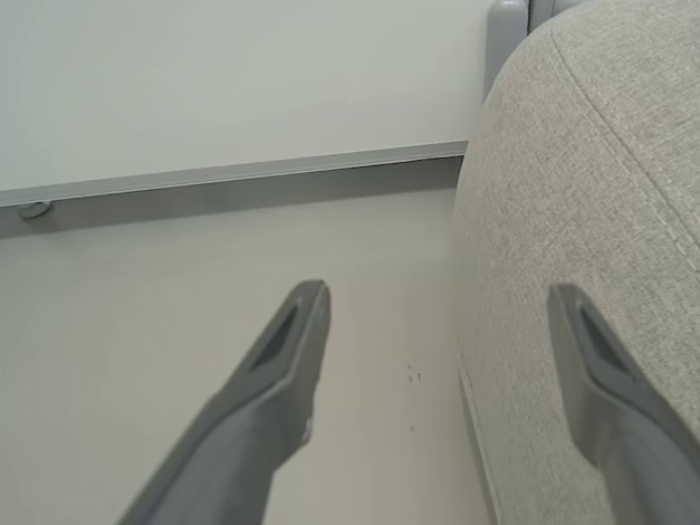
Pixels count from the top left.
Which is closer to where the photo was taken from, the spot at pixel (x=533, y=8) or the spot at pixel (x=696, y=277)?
The spot at pixel (x=696, y=277) is in front.
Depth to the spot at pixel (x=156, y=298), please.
It's roughly 62.9 cm from the lens.
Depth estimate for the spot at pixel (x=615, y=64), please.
It's roughly 21.6 cm from the lens.
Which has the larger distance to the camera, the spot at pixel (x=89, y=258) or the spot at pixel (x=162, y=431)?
The spot at pixel (x=89, y=258), I'd say.
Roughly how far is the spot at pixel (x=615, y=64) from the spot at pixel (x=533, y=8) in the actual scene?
Somewhere around 37.1 cm.
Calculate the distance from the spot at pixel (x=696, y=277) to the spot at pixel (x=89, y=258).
Best guess: 67.8 cm.
